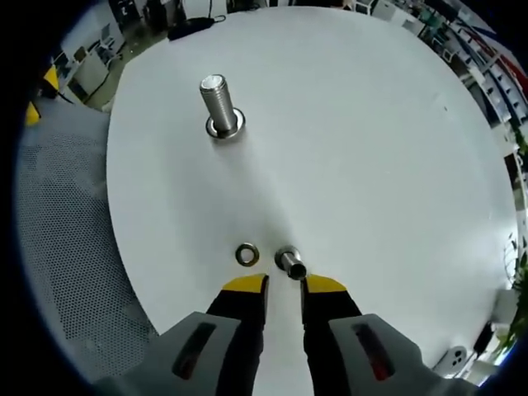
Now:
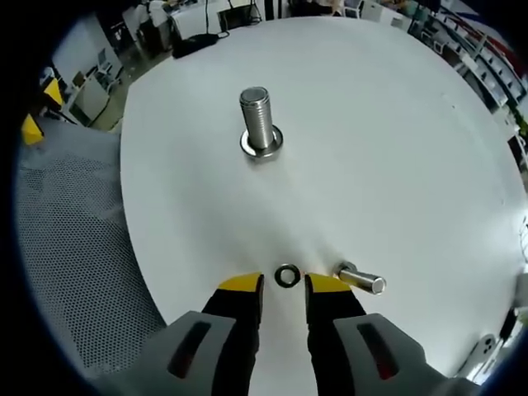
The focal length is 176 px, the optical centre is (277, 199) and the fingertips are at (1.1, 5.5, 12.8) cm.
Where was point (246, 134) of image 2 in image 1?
[211, 117]
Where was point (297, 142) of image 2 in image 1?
[263, 126]
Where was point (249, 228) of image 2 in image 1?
[210, 205]
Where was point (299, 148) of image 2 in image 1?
[265, 132]
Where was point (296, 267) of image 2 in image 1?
[256, 247]
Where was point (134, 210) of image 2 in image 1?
[116, 190]
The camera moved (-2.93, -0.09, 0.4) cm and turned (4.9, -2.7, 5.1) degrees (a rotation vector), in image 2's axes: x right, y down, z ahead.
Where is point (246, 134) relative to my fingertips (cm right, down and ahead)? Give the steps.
In image 1: (211, 117)
Lens distortion: too large to triangulate
Estimated depth ≈ 14.2 cm
Right of the camera ≈ -2.7 cm
Down from the camera ≈ -5.6 cm
From the fingertips = (right, down, depth) − fingertips = (-2.7, -5.6, 14.2) − (1.1, 5.5, 12.8) = (-3.8, -11.1, 1.4) cm
Is that point where the fingertips would close? no
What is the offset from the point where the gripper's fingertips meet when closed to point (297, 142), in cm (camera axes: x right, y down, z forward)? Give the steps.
In image 1: (263, 126)
Lens distortion: small
With the camera's turn undone = (263, 126) rotated by (-4.9, 2.7, -5.1) degrees = (266, 144)
Disparity in x = 266 − 297 = -31 px
Pixels from centre = 266 − 277 = -11 px
Depth = (focal length × move right − pixels from centre × move ahead) / disparity = (176 × (-2.93) − (-11) × 0.4) / (-31) = (-515.68 − (-4.4)) / (-31) = -511.28 / (-31) = 16.5 cm
Right of the camera ≈ 2.0 cm
Down from the camera ≈ -5.6 cm
From the fingertips = (right, down, depth) − fingertips = (2.0, -5.6, 16.5) − (1.1, 5.5, 12.8) = (0.9, -11.1, 3.7) cm
Is that point where the fingertips would close? no
